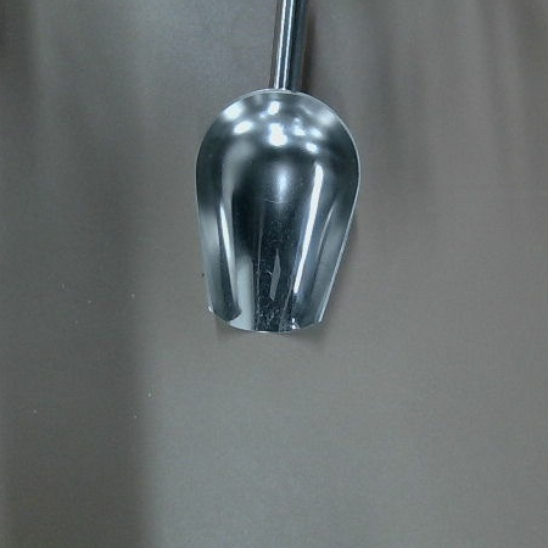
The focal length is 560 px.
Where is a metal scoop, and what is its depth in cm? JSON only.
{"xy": [277, 161], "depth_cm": 32.7}
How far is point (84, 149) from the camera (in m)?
0.355
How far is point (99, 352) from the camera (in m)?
0.354
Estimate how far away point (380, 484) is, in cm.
36.9
